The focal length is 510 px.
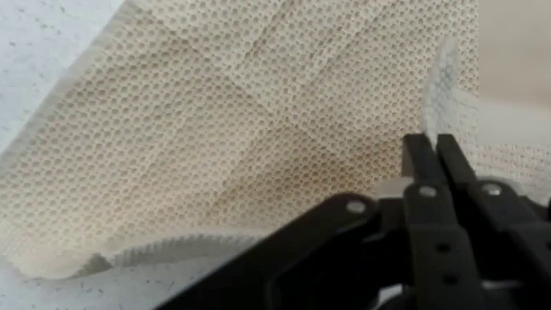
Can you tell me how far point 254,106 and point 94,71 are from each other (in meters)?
0.084

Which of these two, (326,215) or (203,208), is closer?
(326,215)

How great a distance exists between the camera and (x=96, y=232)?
1.026ft

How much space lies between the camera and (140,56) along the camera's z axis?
0.277 m

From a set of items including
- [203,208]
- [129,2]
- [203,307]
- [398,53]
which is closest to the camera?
[203,307]

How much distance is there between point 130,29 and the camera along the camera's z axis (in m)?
0.271

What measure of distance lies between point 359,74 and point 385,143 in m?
0.047

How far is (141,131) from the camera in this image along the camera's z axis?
0.294 meters

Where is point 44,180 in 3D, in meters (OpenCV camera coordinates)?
(-0.124, 0.013, 0.299)

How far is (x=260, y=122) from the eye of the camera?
29.7 cm

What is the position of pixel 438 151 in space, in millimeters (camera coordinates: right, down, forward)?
(49, -1, 151)

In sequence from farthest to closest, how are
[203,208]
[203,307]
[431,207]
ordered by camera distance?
[203,208], [431,207], [203,307]

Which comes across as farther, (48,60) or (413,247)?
(48,60)

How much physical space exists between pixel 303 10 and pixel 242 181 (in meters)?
0.106

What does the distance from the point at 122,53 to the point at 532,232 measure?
23.1 cm

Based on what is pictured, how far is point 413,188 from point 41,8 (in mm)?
220

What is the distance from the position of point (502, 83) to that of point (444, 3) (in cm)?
6.5

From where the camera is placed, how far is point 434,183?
126 mm

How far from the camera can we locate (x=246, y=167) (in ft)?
1.008

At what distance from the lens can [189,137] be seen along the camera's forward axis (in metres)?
0.298

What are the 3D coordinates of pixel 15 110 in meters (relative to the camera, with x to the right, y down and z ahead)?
(-0.134, -0.024, 0.284)

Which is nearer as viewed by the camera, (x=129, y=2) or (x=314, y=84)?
(x=129, y=2)

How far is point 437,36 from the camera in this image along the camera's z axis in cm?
28.9
